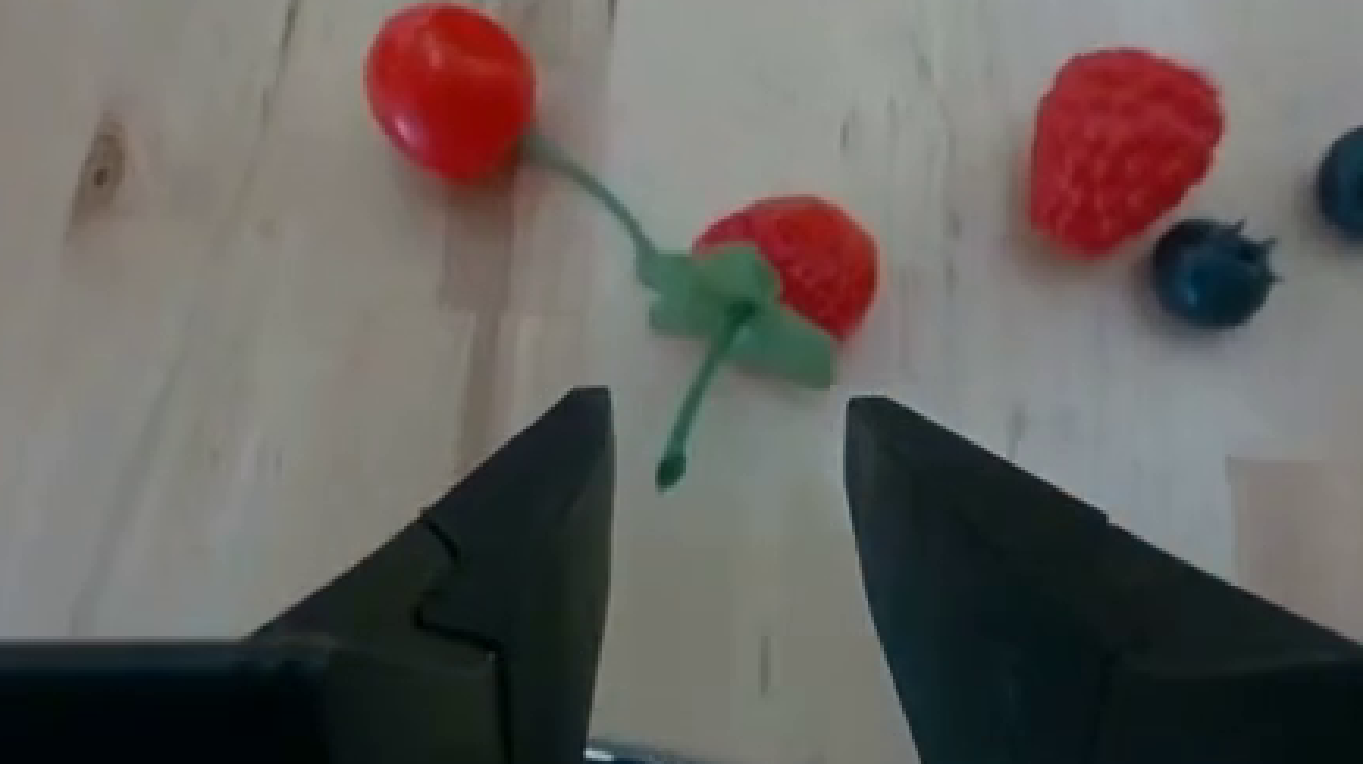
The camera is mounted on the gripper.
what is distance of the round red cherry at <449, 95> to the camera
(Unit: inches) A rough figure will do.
6 inches from the camera.
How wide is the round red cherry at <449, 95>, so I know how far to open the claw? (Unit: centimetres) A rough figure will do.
roughly 3 centimetres
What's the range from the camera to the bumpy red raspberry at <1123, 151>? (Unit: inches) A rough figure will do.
Estimated at 5 inches.
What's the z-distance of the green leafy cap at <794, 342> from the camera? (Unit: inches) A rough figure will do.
The green leafy cap at <794, 342> sits about 5 inches away.
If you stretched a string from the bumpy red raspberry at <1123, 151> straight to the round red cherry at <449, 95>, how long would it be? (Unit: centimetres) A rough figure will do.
Somewhere around 9 centimetres.
